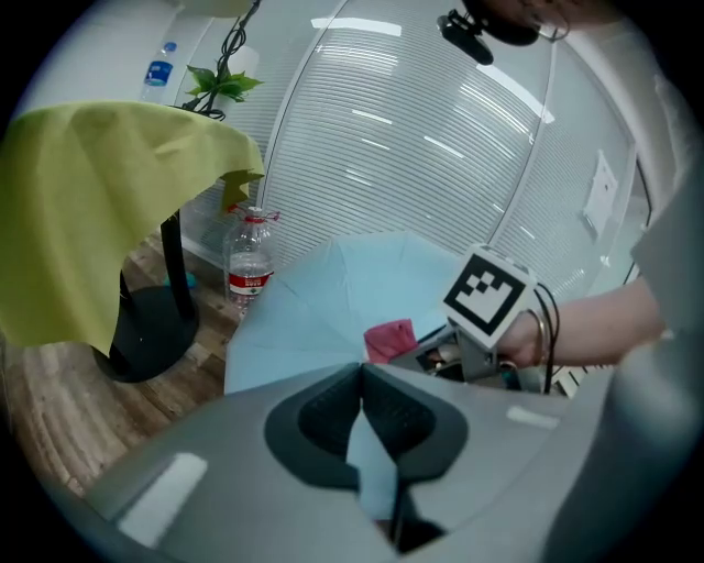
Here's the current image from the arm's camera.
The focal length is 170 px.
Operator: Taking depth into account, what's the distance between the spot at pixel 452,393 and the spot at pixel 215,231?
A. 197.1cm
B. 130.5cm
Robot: B
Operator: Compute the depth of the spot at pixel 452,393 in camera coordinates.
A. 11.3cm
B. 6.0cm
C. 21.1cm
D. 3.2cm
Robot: B
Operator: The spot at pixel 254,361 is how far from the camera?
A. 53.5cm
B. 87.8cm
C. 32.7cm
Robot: C
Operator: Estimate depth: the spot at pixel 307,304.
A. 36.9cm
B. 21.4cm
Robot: A
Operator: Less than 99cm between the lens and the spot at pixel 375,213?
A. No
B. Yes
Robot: B
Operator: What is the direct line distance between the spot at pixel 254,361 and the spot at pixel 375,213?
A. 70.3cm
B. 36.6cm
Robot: A
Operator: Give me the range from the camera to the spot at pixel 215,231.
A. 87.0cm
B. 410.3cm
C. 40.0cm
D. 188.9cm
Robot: A
